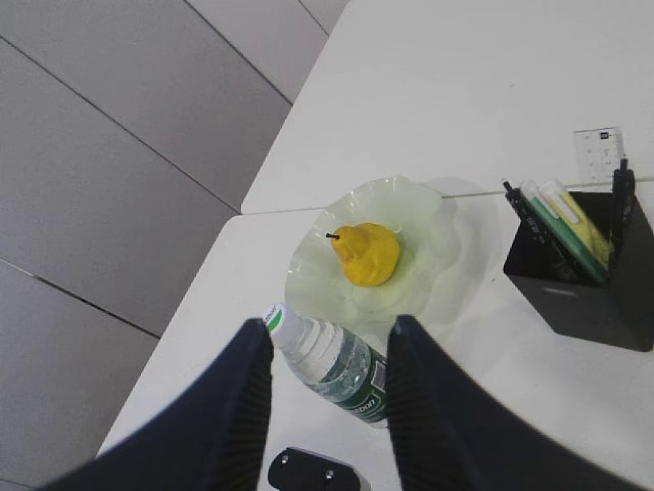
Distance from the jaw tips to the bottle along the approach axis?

22.3cm

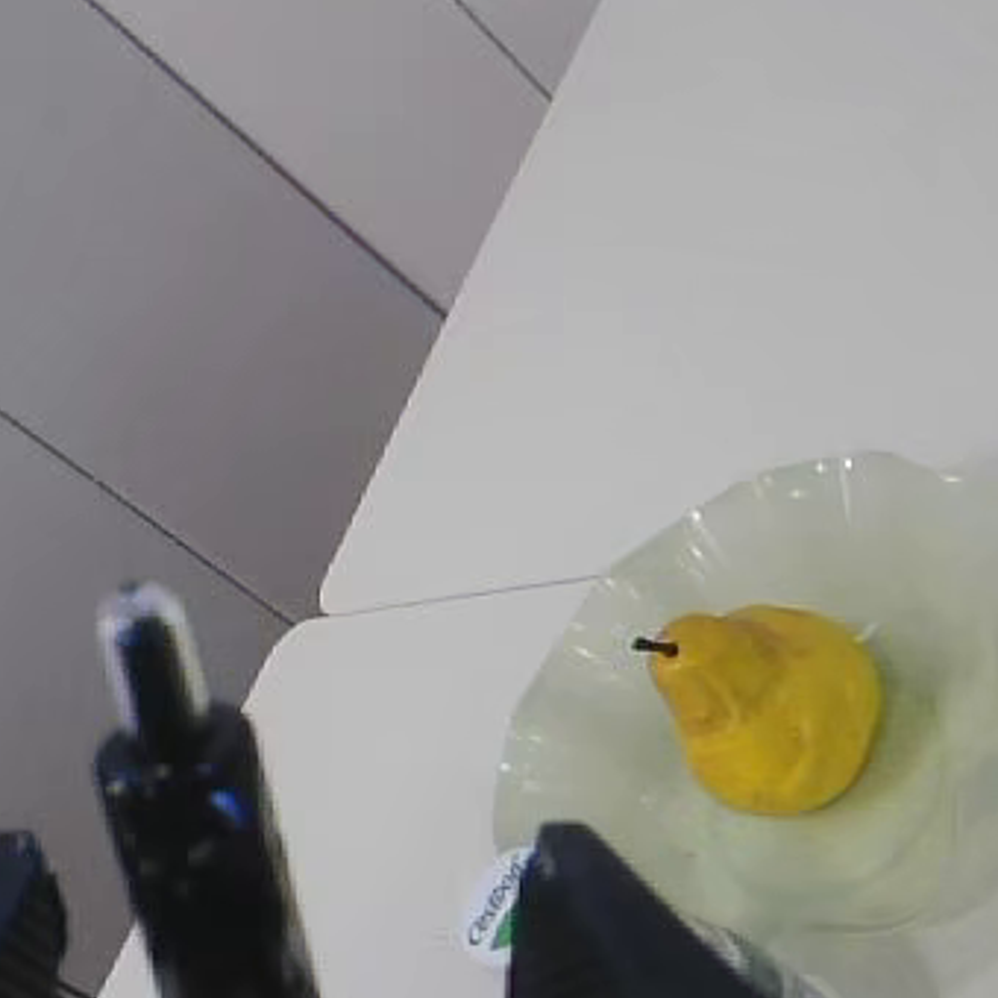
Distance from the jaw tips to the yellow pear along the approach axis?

32.2cm

